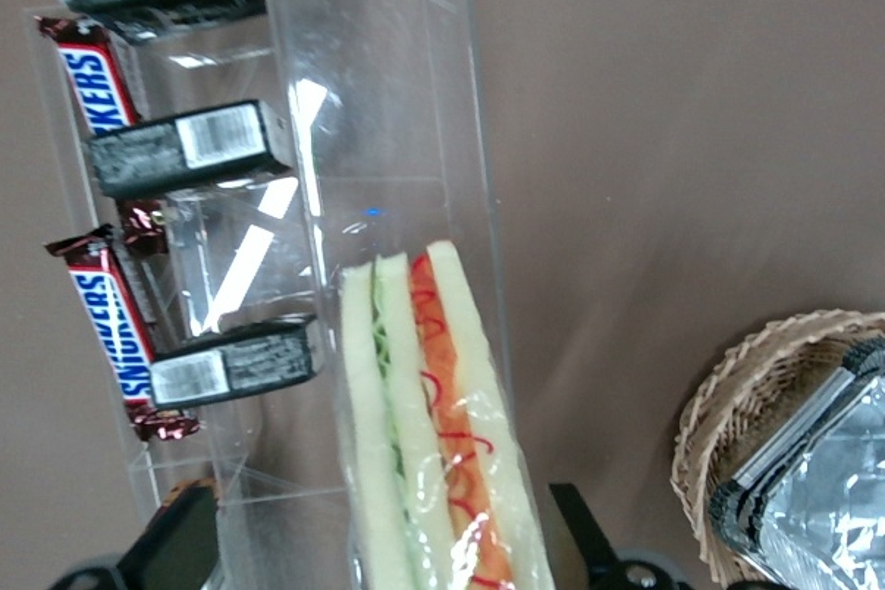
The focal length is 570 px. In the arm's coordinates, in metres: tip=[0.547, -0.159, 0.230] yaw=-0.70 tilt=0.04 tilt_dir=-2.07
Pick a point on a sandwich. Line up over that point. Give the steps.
Sandwich: pixel (452, 551)
Spot straight below the gripper: (391, 447)
Offset right in the picture ≈ 0.017 m
Offset up in the picture ≈ -0.021 m
Picture right, in the arm's axes = (cos(yaw), sin(yaw)) = (cos(-0.70), sin(-0.70)) = (0.765, -0.644)
Picture up, in the arm's axes = (-sin(yaw), cos(yaw)) = (0.644, 0.765)
Move = offset right × picture right + offset up × picture up = 0.017 × (0.765, -0.644) + (-0.021) × (0.644, 0.765) = (-0.001, -0.027) m
Target = tip + move = (0.547, -0.159) + (-0.001, -0.027) = (0.546, -0.186) m
Distance to move = √((-0.001)² + (-0.027)²) = 0.027 m
Lined up already (within 0.02 m)? 0.027 ≥ 0.02, so no
